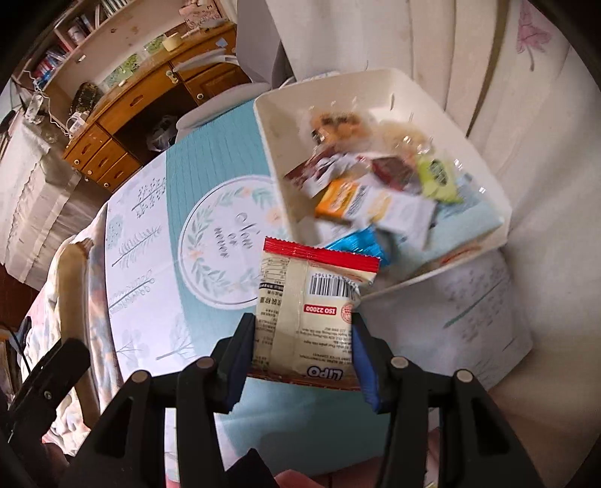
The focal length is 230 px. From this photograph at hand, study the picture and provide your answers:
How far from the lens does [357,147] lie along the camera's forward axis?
30.1 cm

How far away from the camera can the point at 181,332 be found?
0.955 ft

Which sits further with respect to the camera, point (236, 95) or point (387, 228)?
point (236, 95)

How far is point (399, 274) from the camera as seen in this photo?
0.694 ft

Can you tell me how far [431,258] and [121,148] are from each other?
149.8 centimetres

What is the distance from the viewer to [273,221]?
1.017ft

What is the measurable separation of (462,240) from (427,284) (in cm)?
7.5

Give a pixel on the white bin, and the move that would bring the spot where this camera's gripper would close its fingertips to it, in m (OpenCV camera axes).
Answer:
[375,81], offset (0.121, -0.328, 0.149)

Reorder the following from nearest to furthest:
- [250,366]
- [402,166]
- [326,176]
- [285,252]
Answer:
[250,366]
[285,252]
[402,166]
[326,176]

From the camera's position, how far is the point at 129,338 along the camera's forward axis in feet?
1.005

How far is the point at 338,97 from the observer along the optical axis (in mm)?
305

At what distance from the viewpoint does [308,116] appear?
30.9 cm

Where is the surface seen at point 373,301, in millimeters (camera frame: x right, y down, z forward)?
(84, 51, 256)

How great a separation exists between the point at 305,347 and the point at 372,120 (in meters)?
0.363

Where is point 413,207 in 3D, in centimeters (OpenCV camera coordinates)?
(10.5, -4.8, 19.3)

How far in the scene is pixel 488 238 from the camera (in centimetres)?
19.1

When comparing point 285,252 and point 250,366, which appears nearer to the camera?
point 250,366

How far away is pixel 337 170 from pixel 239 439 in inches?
14.84
